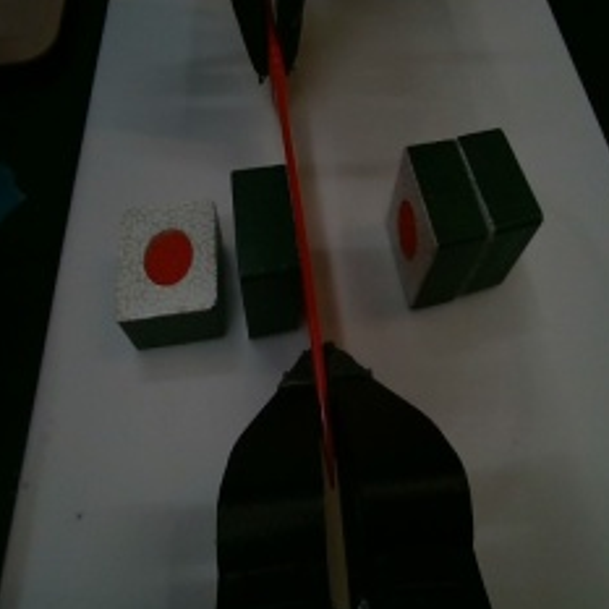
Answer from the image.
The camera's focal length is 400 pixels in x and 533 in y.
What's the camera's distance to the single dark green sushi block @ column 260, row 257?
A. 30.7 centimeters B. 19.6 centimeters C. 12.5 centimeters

C

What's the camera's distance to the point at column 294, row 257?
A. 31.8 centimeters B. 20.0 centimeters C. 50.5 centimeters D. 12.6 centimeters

D

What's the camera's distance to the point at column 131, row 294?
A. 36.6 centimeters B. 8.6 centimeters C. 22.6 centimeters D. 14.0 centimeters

D

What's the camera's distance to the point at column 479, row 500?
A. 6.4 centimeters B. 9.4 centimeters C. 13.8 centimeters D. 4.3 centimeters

C

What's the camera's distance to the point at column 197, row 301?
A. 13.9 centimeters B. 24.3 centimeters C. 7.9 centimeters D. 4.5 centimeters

A

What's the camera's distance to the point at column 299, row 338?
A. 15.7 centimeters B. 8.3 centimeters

A

